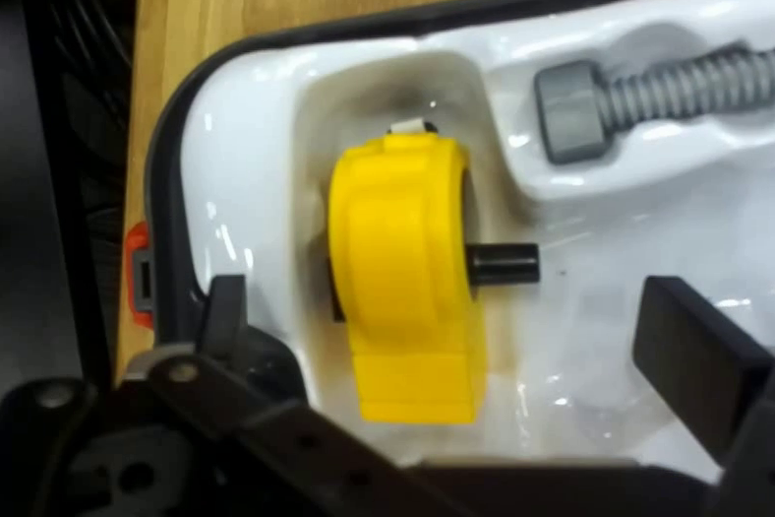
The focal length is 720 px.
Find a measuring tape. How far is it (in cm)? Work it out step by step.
Location: (404, 269)
Edges: (425, 131), (444, 423)
Apparent size = √((444 - 425)² + (423 - 131)²) = 293 px
True size ≈ 6.0 cm
Depth = focal length × true size / apparent size = 720 × 6.0 / 293 = 14.7 cm
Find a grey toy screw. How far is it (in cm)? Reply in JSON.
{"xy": [694, 91], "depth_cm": 13.1}
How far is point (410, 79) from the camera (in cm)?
15.6
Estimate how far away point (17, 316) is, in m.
0.235
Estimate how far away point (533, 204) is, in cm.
15.3
